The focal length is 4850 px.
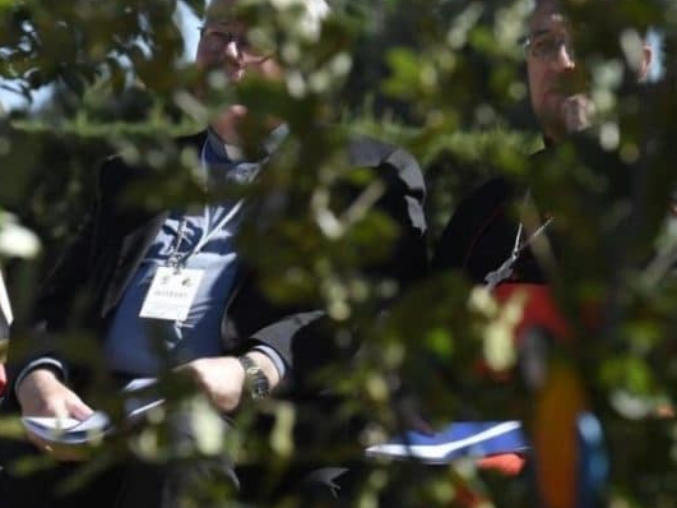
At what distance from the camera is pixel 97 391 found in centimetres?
465

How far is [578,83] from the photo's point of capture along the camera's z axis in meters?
4.68

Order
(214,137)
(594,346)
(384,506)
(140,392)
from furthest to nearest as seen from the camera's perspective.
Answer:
1. (214,137)
2. (384,506)
3. (140,392)
4. (594,346)

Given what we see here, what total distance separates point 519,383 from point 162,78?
592 millimetres

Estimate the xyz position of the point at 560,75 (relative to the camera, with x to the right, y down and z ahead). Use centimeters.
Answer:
(22, -18, 482)

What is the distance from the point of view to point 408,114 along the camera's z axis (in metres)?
4.83

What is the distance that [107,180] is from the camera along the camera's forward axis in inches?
426

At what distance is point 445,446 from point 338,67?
393 cm

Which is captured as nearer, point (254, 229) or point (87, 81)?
point (254, 229)

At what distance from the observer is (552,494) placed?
407 centimetres

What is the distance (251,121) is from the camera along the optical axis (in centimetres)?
440

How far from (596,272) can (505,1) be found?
19.2 inches

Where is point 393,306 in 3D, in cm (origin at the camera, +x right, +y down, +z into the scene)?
(5, 5, 429)

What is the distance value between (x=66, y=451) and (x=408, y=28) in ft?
15.6

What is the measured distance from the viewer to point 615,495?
164 inches

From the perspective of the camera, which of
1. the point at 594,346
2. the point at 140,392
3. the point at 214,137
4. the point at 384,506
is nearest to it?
the point at 594,346

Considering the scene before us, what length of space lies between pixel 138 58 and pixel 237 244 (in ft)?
0.97

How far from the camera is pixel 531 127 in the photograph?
4538 millimetres

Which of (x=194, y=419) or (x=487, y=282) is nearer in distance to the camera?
(x=194, y=419)

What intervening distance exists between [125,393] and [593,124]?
0.55 metres

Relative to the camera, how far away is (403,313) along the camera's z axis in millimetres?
4213

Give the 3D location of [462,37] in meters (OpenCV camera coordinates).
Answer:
(0.11, -0.20, 4.41)

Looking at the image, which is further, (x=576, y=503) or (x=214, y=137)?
(x=214, y=137)
